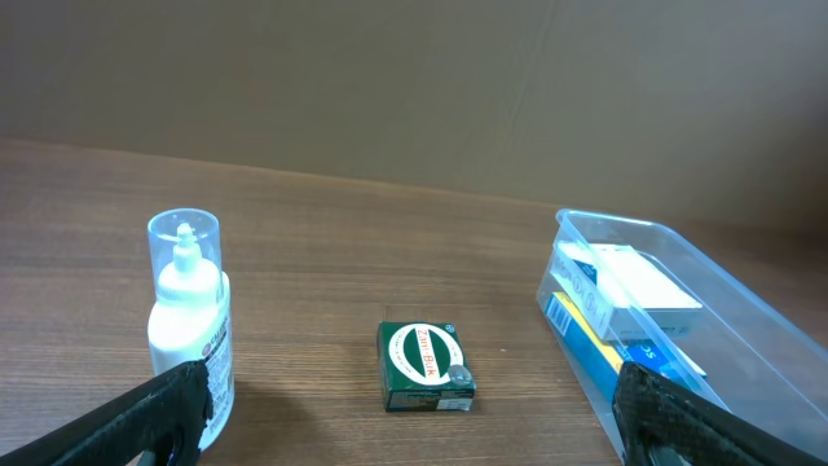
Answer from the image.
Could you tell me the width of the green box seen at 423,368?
6.2 centimeters or so.

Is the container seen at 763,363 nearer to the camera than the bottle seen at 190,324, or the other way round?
The bottle is nearer.

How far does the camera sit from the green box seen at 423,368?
Maybe 29.5 centimeters.

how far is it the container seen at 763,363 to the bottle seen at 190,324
Just about 39.7 centimeters.

